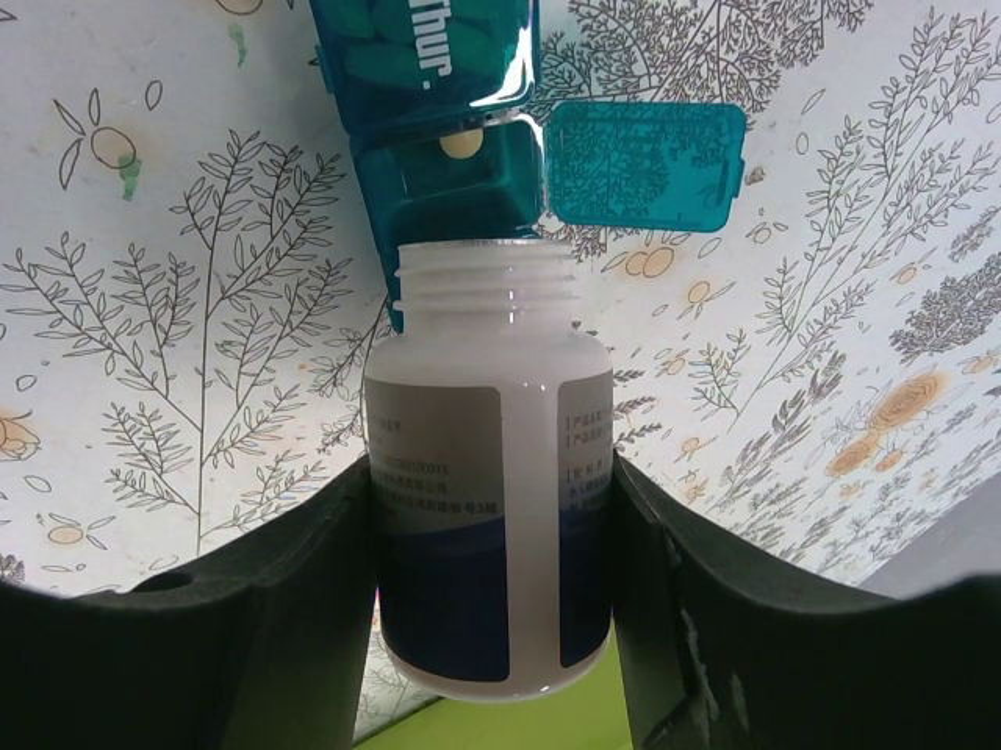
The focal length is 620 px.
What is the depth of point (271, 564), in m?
0.08
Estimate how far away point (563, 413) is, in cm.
10.9
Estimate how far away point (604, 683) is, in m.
0.33
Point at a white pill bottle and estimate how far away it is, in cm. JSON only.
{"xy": [488, 402], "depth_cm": 10.4}
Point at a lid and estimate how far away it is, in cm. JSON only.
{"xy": [634, 164], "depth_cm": 12.7}
